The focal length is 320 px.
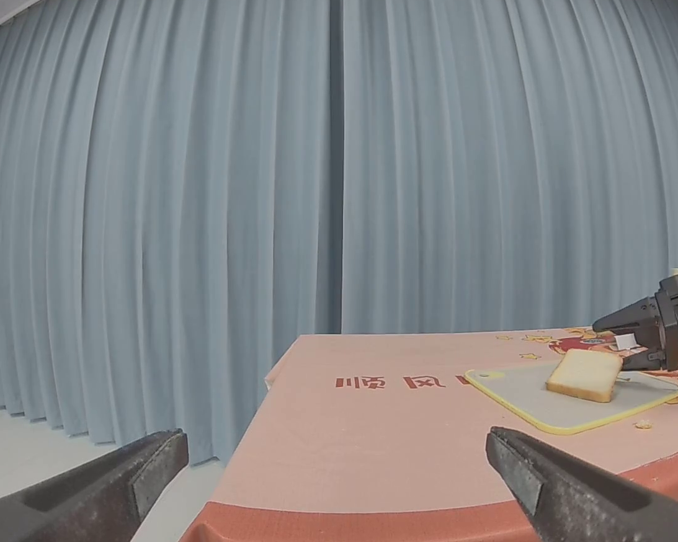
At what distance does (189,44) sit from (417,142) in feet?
3.822

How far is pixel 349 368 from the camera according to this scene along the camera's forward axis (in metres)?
0.478

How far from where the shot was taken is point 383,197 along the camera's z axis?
48.39 inches

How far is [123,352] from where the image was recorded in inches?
49.71

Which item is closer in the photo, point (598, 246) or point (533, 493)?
point (533, 493)

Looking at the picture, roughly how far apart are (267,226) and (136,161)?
0.723 metres

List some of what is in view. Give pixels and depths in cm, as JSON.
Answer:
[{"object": "bread", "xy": [584, 373], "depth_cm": 32.7}]

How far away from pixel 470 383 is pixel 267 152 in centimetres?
111.8

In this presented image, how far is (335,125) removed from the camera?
122.5cm

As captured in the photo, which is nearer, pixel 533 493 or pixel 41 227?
pixel 533 493

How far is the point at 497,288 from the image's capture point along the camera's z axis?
1.191 m

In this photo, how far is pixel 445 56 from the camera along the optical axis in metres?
1.206

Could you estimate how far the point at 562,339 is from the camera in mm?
620

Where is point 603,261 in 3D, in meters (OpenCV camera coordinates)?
(1.173, -0.047, 1.202)

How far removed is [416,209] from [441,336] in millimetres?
654

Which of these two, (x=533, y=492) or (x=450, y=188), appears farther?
(x=450, y=188)

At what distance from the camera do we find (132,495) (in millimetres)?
62

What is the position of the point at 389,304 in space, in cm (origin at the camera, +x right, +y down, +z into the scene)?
(19.4, 12.8, 121.6)
